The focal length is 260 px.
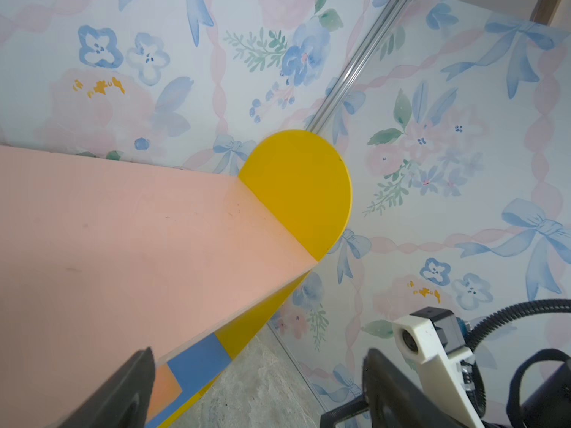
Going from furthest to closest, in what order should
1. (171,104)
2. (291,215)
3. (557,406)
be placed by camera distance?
(171,104) > (291,215) > (557,406)

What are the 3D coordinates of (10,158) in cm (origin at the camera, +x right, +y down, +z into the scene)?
(-21.3, -4.0, 17.5)

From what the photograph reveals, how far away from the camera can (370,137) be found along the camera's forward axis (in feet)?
2.46

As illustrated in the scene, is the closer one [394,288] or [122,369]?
[122,369]

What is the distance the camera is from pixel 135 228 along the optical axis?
205mm

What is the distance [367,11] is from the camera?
0.68m

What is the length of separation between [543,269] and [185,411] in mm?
760

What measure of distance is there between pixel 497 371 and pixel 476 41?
681 mm

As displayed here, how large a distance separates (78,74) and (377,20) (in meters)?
0.73

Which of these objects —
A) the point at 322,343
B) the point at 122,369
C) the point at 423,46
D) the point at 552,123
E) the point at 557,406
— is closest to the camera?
the point at 122,369

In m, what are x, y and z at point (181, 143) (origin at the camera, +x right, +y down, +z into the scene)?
(-0.239, -0.149, 0.557)

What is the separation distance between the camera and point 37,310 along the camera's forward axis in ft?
0.39

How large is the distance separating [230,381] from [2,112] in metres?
0.65

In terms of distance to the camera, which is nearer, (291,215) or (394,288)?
(291,215)

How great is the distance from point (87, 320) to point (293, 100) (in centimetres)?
68.4

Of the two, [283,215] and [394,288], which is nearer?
[283,215]

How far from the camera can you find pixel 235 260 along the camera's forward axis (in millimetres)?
264

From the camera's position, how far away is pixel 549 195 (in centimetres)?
56.1

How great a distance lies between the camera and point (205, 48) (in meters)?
0.47

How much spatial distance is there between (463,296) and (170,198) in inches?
26.16

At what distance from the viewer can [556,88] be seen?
22.09 inches

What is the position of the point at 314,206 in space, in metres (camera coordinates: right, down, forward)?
(0.040, -0.009, 0.389)

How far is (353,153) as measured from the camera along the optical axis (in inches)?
30.58
